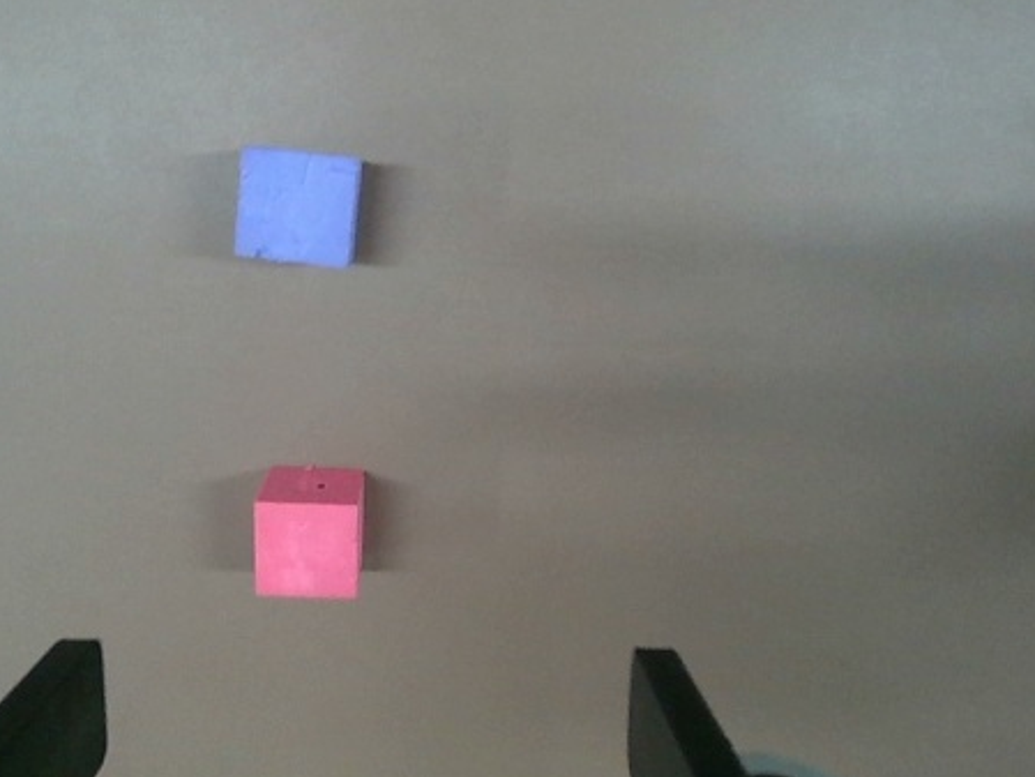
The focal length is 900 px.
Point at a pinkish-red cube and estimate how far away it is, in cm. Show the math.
Pixel: (307, 510)
Opposite edges: (305, 595), (311, 466)
Apparent size = √((311 - 305)² + (595 - 466)²) = 129 px
True size ≈ 7.9 cm
Distance = focal length × true size / apparent size = 900 × 7.9 / 129 = 55.1 cm
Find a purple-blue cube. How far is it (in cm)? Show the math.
Pixel: (296, 194)
Opposite edges: (237, 201), (357, 211)
Apparent size = √((357 - 237)² + (211 - 201)²) = 120 px
True size ≈ 6.4 cm
Distance = focal length × true size / apparent size = 900 × 6.4 / 120 = 48.0 cm
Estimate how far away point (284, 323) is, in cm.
54.9
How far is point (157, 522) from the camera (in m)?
0.576
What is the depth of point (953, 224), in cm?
54.3
